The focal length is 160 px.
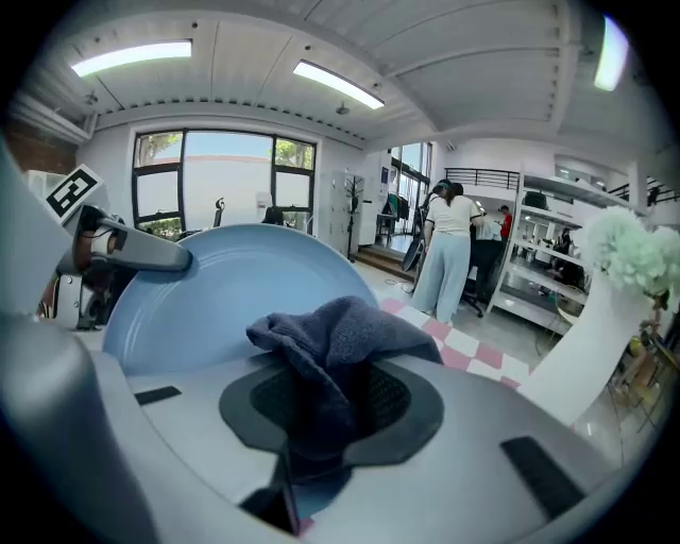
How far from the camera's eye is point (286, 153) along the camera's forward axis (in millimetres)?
2852

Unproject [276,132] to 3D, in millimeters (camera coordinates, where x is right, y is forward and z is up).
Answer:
(-1175, 2484, 2651)

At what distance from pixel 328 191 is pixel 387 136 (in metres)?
1.91

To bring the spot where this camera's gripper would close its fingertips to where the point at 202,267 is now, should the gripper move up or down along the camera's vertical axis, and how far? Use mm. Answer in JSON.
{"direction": "up", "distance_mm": 54}

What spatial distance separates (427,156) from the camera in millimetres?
5163

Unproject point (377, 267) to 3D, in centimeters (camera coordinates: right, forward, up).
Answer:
(78.5, 305.2, 1.3)

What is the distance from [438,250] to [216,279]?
5.837 ft

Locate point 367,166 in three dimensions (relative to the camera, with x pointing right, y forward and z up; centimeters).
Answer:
(77.4, 371.1, 261.9)

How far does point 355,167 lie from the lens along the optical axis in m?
3.53

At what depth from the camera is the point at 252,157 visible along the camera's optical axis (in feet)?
8.29

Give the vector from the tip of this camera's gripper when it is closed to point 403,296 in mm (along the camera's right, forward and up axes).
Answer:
(924, 2013, -351)

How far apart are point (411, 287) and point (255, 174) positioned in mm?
3475

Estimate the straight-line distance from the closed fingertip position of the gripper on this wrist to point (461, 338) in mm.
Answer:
371

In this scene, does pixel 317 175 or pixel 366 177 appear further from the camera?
pixel 366 177

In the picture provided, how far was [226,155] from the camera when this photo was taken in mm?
2256

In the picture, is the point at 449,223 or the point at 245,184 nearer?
the point at 449,223

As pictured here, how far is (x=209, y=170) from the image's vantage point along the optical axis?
7.139 ft

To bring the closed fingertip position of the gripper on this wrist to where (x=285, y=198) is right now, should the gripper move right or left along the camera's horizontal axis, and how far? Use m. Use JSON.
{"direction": "left", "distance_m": 1.085}

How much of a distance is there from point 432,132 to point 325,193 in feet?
7.68

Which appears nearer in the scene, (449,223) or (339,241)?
(449,223)

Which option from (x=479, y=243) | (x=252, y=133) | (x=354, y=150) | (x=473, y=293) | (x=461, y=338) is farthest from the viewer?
(x=354, y=150)

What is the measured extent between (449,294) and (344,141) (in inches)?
145.35

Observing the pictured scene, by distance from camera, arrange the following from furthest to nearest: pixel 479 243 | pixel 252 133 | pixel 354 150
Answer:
pixel 354 150 > pixel 252 133 > pixel 479 243

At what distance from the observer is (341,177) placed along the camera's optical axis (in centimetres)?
289.9

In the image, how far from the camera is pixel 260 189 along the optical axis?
282.7 cm

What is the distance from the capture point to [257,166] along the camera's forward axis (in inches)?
103.94

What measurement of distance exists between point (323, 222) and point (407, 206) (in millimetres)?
3128
